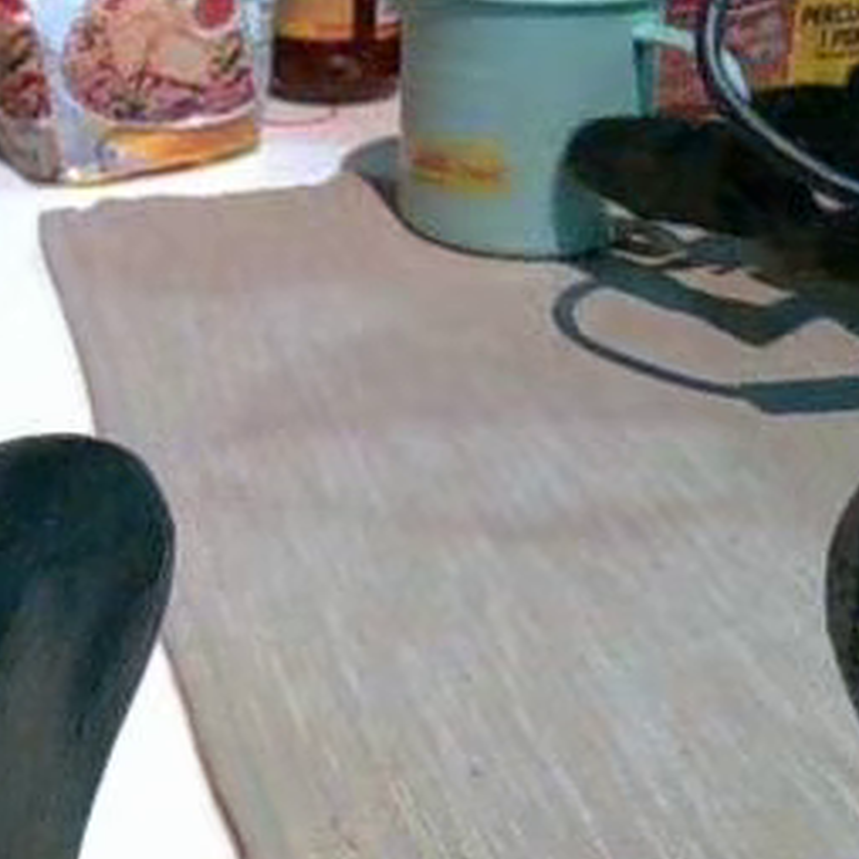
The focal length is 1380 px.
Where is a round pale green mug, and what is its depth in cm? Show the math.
Position in the image: (532, 42)
Edge pixels: (400, 98), (654, 98)
Apparent span = 654 - 400 = 254 px
True span ≈ 7.6 cm
Distance from the camera = focal length * true span / apparent span = 1380 * 7.6 / 254 = 41.3 cm
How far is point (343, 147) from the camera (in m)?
0.508
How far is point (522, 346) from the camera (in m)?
0.366
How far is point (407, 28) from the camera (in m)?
0.412
